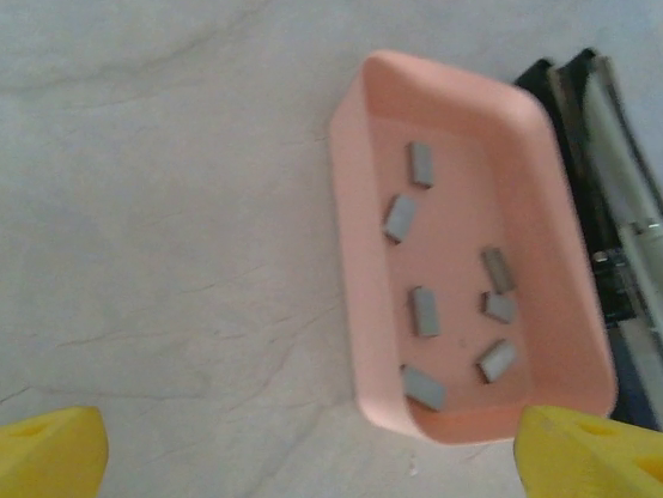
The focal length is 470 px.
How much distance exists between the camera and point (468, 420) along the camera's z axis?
9.08 inches

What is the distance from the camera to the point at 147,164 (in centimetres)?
19.9

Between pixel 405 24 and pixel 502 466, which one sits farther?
pixel 405 24

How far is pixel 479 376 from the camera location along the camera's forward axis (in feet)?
0.826

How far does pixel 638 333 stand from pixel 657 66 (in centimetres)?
34.5

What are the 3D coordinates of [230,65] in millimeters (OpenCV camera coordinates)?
(-51, -93, 236)

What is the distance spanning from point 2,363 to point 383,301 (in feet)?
0.451

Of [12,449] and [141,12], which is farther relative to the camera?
[141,12]

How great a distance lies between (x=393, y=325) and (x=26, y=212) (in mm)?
145

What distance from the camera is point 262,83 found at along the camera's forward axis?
242 mm

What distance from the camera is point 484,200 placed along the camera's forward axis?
0.298m

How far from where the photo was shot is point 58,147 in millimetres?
182

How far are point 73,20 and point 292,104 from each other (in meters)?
0.107

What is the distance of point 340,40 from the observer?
0.921ft

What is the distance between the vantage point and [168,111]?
0.693 feet

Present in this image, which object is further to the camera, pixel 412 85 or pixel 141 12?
pixel 412 85

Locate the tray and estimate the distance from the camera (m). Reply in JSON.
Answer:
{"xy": [344, 205], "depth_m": 0.230}

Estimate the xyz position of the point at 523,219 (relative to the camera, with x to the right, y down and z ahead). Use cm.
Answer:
(11.4, -1.7, 28.4)
